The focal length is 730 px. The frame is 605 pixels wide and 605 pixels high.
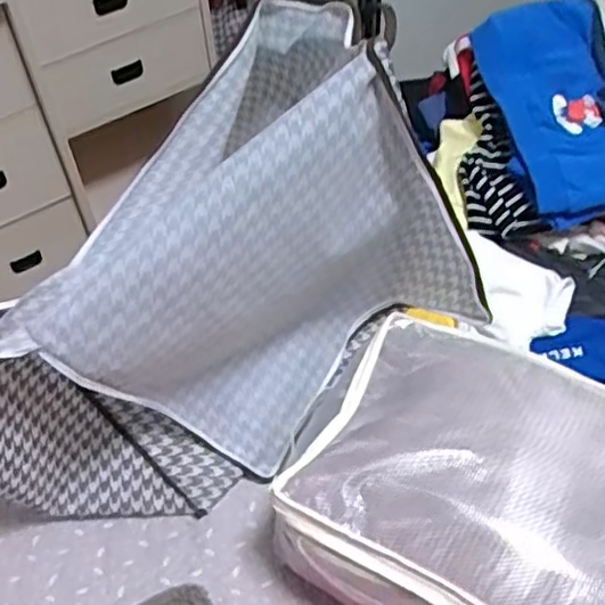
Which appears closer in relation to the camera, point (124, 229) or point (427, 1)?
point (124, 229)

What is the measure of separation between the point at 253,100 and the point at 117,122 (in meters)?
0.67

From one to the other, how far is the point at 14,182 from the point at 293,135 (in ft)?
3.47

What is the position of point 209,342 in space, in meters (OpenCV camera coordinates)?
(-0.107, 0.046, 0.831)

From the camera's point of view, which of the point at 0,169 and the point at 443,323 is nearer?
the point at 443,323

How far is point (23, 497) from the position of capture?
83.9cm

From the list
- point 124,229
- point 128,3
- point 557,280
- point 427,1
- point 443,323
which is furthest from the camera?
point 427,1

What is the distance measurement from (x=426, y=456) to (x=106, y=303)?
35.5cm

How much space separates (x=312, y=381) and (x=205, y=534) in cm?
24.7

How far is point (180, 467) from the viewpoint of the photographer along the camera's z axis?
2.994 ft

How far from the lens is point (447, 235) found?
0.89 metres

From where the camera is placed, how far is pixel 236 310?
31.87 inches

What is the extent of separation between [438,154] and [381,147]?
360 millimetres

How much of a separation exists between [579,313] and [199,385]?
0.54 metres

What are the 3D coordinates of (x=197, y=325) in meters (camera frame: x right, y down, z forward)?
(-0.113, 0.025, 0.782)

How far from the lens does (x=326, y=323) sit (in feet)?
3.23

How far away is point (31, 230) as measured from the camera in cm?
167.3

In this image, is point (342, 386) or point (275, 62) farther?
point (275, 62)

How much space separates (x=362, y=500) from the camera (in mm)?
729

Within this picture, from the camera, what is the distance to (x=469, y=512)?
2.294 ft

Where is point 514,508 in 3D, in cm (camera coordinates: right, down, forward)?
(20.1, 19.7, 69.5)

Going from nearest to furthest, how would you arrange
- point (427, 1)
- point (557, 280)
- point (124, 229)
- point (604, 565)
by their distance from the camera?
point (604, 565)
point (124, 229)
point (557, 280)
point (427, 1)

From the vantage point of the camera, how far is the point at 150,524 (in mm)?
904
